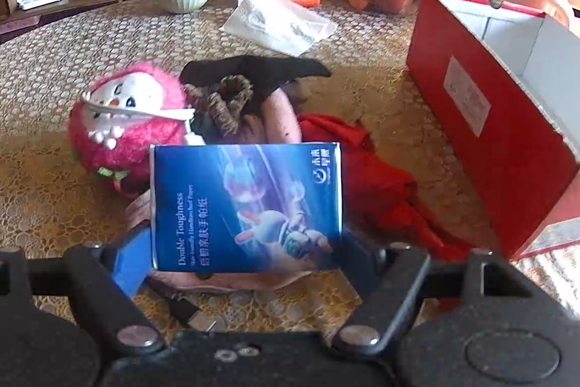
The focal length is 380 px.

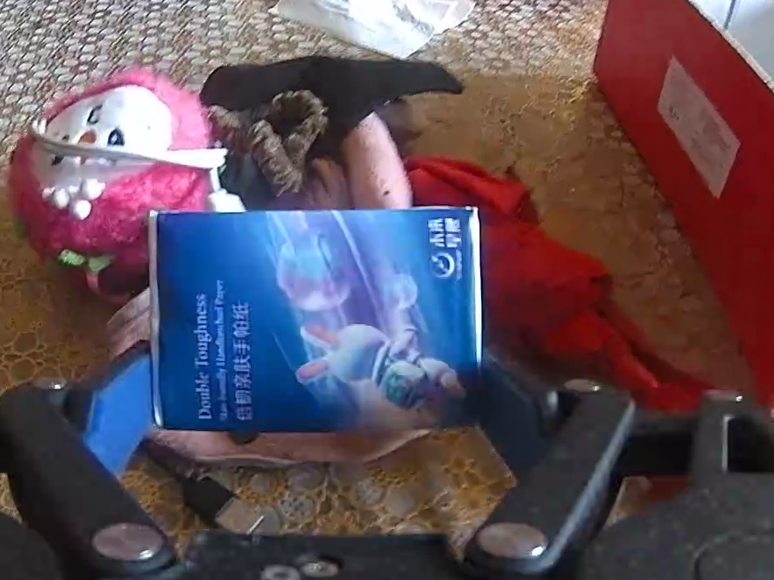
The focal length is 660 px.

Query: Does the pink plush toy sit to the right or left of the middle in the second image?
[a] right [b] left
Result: b
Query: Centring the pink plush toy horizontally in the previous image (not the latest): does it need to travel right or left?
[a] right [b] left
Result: a
